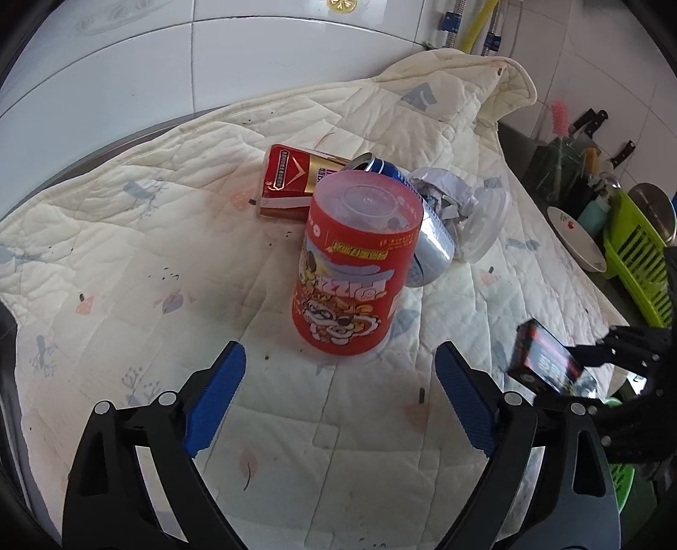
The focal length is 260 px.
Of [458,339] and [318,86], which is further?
[318,86]

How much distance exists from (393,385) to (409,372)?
0.056 ft

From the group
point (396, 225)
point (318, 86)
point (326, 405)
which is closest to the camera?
point (396, 225)

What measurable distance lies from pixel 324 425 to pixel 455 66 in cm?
43.0

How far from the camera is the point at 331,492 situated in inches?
4.81

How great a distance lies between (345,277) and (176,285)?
168mm

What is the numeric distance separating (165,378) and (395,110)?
373 millimetres

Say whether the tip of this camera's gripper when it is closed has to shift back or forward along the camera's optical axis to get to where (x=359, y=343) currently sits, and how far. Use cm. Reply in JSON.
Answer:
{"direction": "forward", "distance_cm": 3.6}

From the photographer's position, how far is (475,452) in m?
0.144

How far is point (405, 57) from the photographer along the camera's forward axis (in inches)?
11.66

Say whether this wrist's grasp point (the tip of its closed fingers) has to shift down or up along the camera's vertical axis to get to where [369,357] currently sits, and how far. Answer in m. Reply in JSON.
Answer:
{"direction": "down", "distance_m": 0.029}

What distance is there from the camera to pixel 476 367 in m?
0.192

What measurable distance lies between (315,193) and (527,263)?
12.75 inches

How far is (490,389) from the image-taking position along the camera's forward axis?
0.074 meters

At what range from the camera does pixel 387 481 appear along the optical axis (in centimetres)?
13.0

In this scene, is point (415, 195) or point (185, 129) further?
point (185, 129)

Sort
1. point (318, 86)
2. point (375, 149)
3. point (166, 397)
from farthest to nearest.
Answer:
point (375, 149) > point (318, 86) > point (166, 397)

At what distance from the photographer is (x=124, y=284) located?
0.615ft

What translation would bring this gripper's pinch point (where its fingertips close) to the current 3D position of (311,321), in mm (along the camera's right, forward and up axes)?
(-18, 30, 5)

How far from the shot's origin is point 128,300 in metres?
0.180

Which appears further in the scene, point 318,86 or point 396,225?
point 318,86

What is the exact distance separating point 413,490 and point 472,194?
0.932 ft

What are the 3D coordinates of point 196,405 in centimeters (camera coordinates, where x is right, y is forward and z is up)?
(-4.6, 6.7, -4.2)

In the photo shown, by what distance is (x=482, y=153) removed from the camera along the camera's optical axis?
1.175 ft

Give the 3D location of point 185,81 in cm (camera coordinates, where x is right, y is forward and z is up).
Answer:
(-15.4, 17.1, 19.0)

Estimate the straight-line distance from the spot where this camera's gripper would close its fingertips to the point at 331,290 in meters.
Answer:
0.026

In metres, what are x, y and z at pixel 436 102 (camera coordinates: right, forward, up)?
(0.122, 0.264, 0.218)
